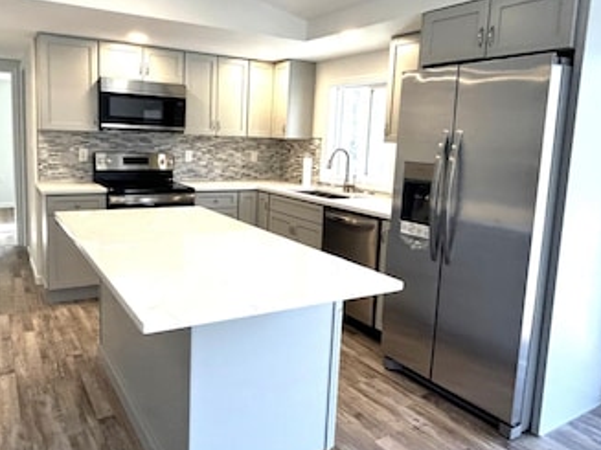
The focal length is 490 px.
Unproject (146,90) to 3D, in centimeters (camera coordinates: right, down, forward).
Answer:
(-135, -116, 407)

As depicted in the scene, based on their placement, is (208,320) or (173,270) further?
(173,270)

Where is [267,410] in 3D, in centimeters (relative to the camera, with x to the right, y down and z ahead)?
(-14, 70, 188)

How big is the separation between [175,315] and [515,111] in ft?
6.10

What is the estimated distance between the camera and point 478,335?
2.62 meters

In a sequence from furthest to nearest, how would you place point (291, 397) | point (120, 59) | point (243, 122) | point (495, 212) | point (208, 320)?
point (243, 122) → point (120, 59) → point (495, 212) → point (291, 397) → point (208, 320)

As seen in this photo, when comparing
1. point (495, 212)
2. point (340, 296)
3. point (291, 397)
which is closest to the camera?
point (340, 296)

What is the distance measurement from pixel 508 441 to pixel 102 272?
2.07 meters

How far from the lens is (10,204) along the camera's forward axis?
8.14m

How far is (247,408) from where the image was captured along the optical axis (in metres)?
1.82

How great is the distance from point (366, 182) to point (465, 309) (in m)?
2.03

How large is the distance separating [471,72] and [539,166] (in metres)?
0.59

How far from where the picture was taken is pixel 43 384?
2.61 m

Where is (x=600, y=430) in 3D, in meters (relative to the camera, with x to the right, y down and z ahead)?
(1.50, 1.04, 2.70)

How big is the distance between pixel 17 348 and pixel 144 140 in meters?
2.26

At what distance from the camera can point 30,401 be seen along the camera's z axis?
2450 millimetres

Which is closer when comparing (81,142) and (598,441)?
(598,441)

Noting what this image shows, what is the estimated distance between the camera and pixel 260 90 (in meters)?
4.83

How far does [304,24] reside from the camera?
3.95 metres

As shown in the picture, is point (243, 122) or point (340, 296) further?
point (243, 122)

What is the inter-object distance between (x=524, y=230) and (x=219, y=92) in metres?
3.12

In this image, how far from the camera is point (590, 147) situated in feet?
7.98

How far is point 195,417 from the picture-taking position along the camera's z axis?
1701 mm
